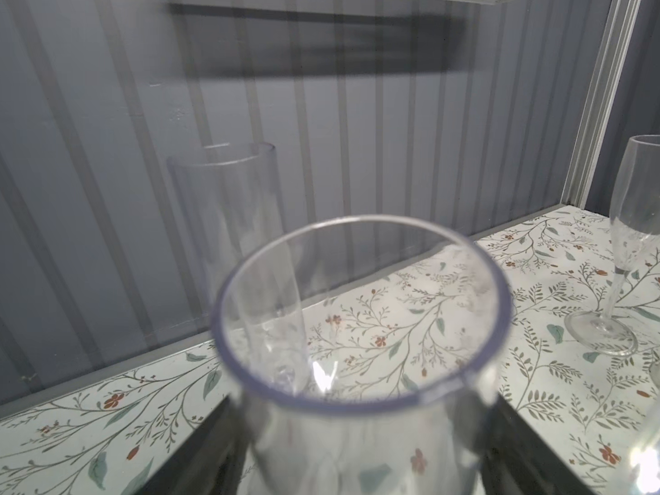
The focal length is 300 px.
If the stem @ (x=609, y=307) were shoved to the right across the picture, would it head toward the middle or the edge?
the edge
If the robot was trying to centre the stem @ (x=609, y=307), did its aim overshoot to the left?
yes
